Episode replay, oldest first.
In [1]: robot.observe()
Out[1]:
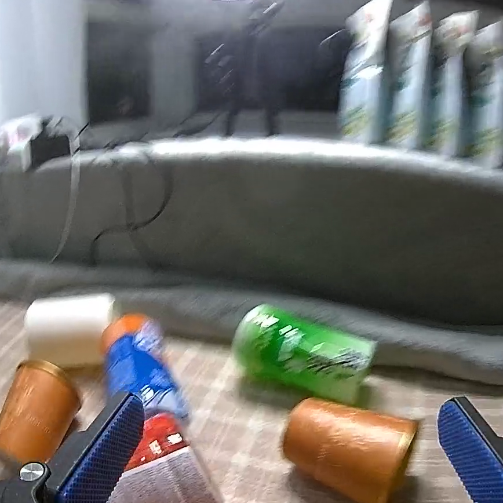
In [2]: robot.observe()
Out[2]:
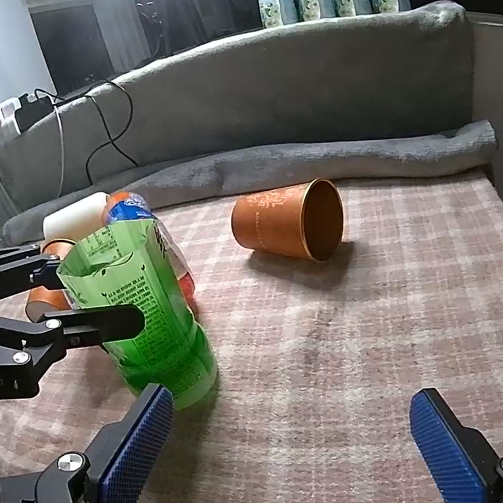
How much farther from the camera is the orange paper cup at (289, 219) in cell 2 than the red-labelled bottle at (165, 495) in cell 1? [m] 0.118 m
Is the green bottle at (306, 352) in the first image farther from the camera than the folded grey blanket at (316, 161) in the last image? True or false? false
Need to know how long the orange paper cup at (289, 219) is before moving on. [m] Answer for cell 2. approximately 0.103 m
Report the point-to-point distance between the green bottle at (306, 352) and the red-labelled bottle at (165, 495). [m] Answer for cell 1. approximately 0.169 m
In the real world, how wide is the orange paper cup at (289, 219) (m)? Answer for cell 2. approximately 0.063 m
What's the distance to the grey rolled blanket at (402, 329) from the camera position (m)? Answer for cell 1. approximately 0.339 m
